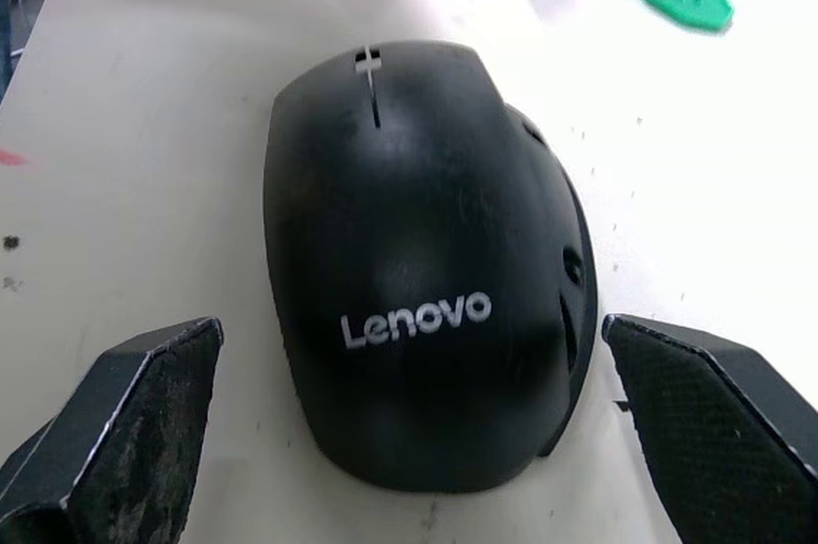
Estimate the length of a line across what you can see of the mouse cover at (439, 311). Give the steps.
Actual size ≈ 10.2 cm
Edges: (382, 44), (479, 492)
Size in the image = √((479 - 382)² + (492 - 44)²) = 458 px
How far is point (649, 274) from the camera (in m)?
0.157
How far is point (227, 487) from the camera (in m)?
0.107
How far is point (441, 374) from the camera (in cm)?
9.6
